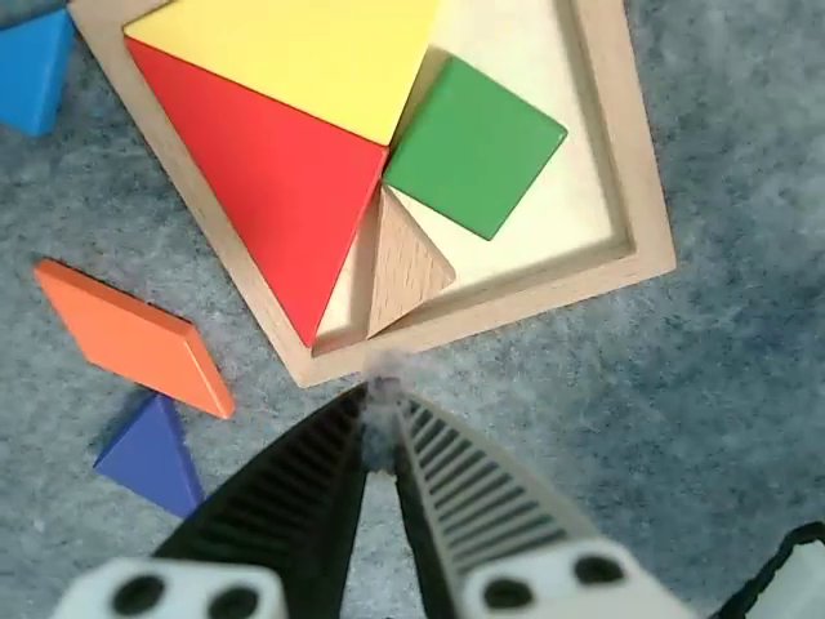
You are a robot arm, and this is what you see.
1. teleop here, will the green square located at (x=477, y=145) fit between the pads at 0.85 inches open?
No
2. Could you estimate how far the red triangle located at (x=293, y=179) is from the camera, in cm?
15.7 centimetres
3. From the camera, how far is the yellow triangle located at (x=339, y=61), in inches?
5.6 inches
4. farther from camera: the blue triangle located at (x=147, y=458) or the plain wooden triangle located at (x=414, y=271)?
The blue triangle
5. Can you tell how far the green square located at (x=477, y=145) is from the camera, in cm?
14.9 centimetres
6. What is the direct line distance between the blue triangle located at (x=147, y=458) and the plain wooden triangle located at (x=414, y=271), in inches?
4.9 inches
